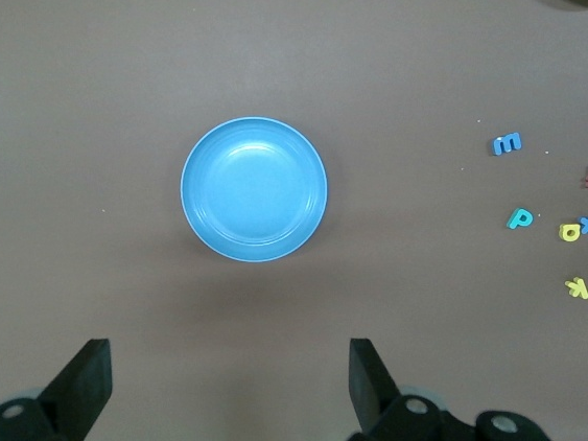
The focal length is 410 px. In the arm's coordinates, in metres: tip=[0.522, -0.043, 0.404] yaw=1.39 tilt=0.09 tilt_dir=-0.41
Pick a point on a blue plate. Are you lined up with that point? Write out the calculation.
Blue plate: at (255, 184)
Where the gripper would land: (255, 189)
Gap right in the image ~ 0.001 m
Gap up in the image ~ 0.008 m
Image right, in the arm's axes = (cos(yaw), sin(yaw)) = (cos(1.39), sin(1.39)) = (0.180, 0.984)
Image up, in the arm's axes = (-sin(yaw), cos(yaw)) = (-0.984, 0.180)
Move = gap right * image right + gap up * image up = 0.001 * (0.180, 0.984) + 0.008 * (-0.984, 0.180) = (-0.008, 0.002) m
Goal = tip + move = (0.522, -0.043) + (-0.008, 0.002) = (0.514, -0.041) m
Distance to move = sqrt((-0.008)**2 + 0.002**2) = 0.008 m
Lined up (within 0.02 m)? 0.008 < 0.02, so yes
